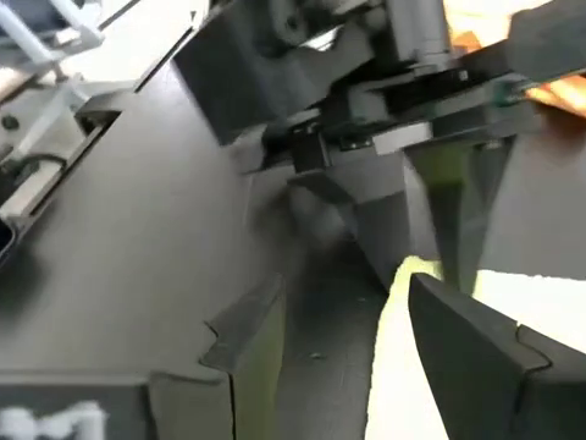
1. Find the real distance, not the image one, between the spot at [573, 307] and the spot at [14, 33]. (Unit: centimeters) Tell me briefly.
Approximately 161.7 cm.
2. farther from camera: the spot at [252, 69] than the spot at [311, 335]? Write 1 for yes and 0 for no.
0
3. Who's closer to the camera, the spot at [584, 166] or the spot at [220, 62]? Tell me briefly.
The spot at [220, 62] is closer.
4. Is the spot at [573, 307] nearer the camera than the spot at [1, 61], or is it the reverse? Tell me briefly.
Should be the spot at [573, 307].
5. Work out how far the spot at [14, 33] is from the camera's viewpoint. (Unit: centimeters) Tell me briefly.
It's roughly 127.4 cm from the lens.
